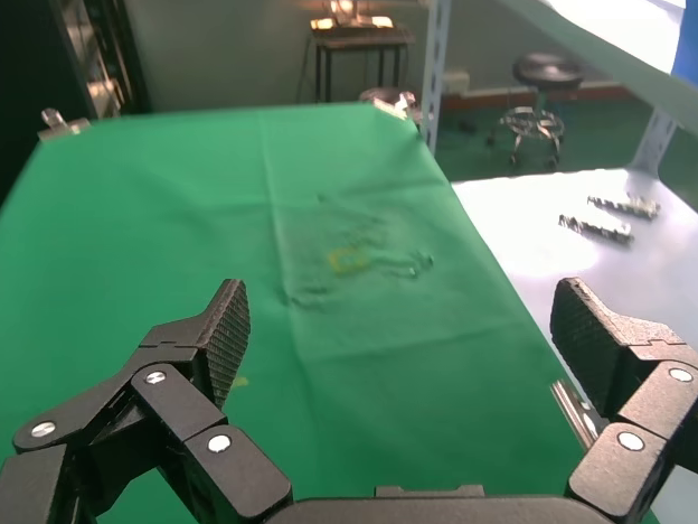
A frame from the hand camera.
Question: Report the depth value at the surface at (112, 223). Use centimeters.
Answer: Close to 66.1 cm.

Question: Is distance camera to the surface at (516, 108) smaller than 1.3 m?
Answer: no

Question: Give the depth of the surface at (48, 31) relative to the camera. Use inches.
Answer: The camera is 60.1 in from the surface at (48, 31).

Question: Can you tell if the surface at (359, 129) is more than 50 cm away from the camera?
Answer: yes

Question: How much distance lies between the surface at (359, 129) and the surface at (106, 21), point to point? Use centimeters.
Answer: Estimated: 173.9 cm.

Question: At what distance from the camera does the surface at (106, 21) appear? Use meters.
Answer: The surface at (106, 21) sits about 2.060 m away.

